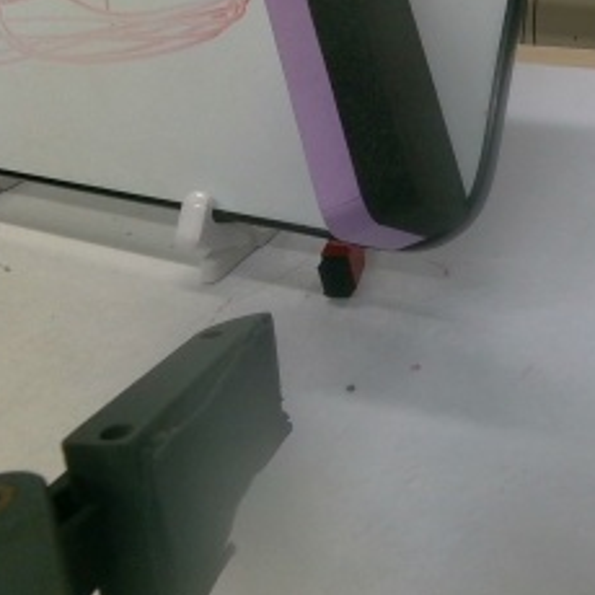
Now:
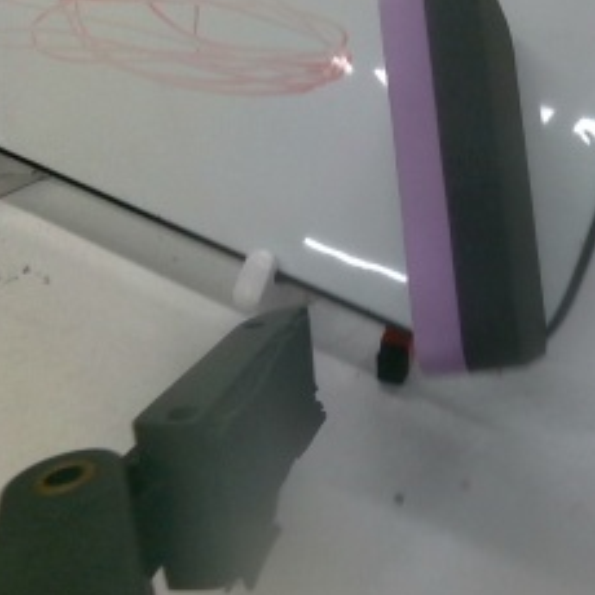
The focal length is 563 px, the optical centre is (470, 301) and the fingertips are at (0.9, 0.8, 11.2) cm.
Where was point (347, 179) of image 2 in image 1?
[265, 109]
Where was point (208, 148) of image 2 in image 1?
[135, 112]
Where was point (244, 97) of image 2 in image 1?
[160, 56]
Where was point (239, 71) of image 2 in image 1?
[152, 33]
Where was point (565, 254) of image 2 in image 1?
[472, 123]
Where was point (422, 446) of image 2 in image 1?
[372, 343]
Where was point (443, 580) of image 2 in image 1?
[397, 448]
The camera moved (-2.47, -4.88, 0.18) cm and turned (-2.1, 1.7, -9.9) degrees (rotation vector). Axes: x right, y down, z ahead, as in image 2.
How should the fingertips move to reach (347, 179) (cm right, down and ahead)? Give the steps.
In image 1: (265, 109)
Lens distortion: small
Corrected for the turn = (265, 109) rotated by (2.1, -1.7, 9.9) degrees = (282, 49)
Parallax in y = 49 - 179 = -130 px
Pixels from centre = 49 - 301 = -252 px
Depth = (focal length × move down - pixels from centre × move ahead) / parallax = (563 × (-4.88) - (-252) × 0.18) / (-130) = (-2747.44 - (-45.36)) / (-130) = -2702.08 / (-130) = 20.8 cm
Right of the camera = (x - centre x) × depth / focal length = (347 - 470) × 20.8 / 563 = -4.5 cm
Down from the camera = (y - centre y) × depth / focal length = (179 - 301) × 20.8 / 563 = -4.5 cm
From the fingertips = (right, down, depth) - fingertips = (-4.5, -4.5, 20.8) - (0.9, 0.8, 11.2) = (-5.4, -5.3, 9.6) cm
If I closed now, would that point be between the fingertips? no
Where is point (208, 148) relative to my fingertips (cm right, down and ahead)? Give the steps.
In image 1: (135, 112)
Lens distortion: small
Corrected for the turn = (135, 112) rotated by (2.1, -1.7, 9.9) degrees = (148, 27)
Parallax in y = 27 - 148 = -121 px
Pixels from centre = 27 - 301 = -274 px
Depth = (focal length × move down - pixels from centre × move ahead) / parallax = (563 × (-4.88) - (-274) × 0.18) / (-121) = (-2747.44 - (-49.32)) / (-121) = -2698.12 / (-121) = 22.3 cm
Right of the camera = (x - centre x) × depth / focal length = (208 - 470) × 22.3 / 563 = -10.4 cm
Down from the camera = (y - centre y) × depth / focal length = (148 - 301) × 22.3 / 563 = -6.1 cm
From the fingertips = (right, down, depth) - fingertips = (-10.4, -6.1, 22.3) - (0.9, 0.8, 11.2) = (-11.3, -6.9, 11.1) cm
If I closed now, would that point be between the fingertips? no
